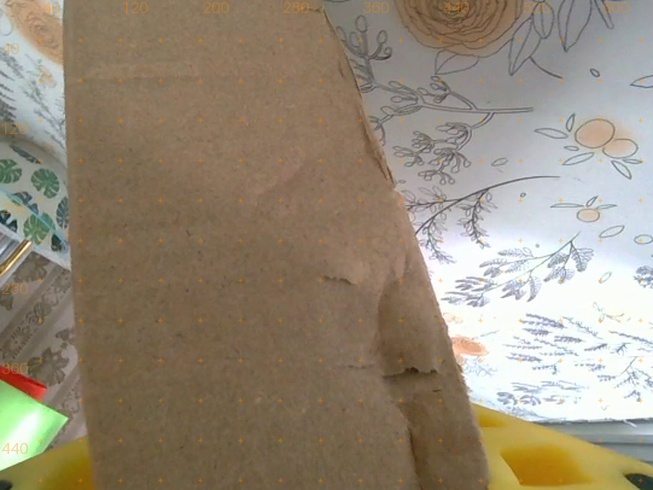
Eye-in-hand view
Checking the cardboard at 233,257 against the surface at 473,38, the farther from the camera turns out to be the surface at 473,38.
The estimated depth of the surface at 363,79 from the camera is 7.1 inches.
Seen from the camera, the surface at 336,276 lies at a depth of 2.6 inches.
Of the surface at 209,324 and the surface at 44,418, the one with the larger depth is the surface at 44,418.
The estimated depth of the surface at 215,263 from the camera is 2.5 inches.
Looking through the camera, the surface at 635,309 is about 8.9 inches away.
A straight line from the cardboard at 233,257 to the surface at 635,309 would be 9.0 inches long.
